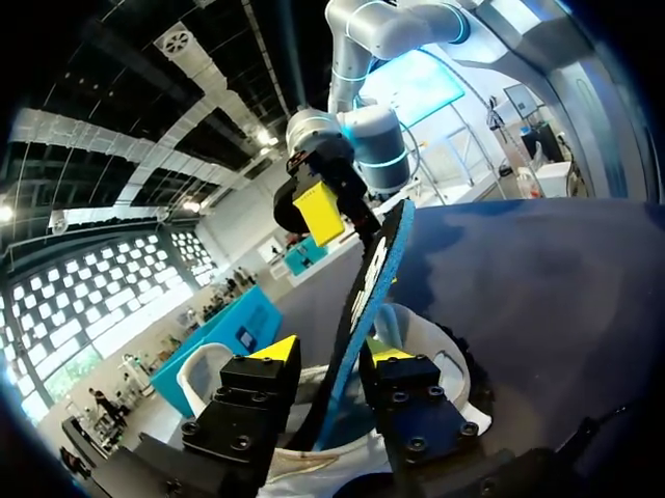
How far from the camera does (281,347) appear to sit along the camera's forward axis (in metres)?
0.103

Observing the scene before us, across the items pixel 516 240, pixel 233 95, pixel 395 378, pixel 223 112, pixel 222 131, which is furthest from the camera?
pixel 222 131

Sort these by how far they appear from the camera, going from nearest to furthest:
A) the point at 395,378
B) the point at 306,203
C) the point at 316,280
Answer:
the point at 395,378 → the point at 306,203 → the point at 316,280

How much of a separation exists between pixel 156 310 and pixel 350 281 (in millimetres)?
7550

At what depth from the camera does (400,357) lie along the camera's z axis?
0.085 metres

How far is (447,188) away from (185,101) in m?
5.553

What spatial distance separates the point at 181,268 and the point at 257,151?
4894 millimetres

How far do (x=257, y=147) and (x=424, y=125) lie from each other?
571.9 centimetres

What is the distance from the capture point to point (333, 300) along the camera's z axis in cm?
54.8

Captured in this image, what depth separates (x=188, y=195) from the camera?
6383 mm

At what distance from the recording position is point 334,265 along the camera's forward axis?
906 mm

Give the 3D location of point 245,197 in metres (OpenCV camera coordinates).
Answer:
(-2.860, -1.899, 6.828)

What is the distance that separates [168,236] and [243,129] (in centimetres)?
480.9

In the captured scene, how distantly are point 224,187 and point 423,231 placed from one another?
7.776 meters

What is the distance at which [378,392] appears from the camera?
70 millimetres

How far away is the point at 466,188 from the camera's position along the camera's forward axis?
258.4cm

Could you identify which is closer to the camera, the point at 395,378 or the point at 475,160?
the point at 395,378

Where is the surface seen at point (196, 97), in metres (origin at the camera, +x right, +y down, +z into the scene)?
(-2.850, -3.347, 3.109)

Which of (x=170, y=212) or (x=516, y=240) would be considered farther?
(x=170, y=212)

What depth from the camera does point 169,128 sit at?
3.237m

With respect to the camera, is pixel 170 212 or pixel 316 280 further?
pixel 170 212

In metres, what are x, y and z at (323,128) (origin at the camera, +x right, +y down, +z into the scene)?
(-0.010, -0.181, 0.279)

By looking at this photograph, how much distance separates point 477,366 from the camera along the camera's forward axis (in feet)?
0.478
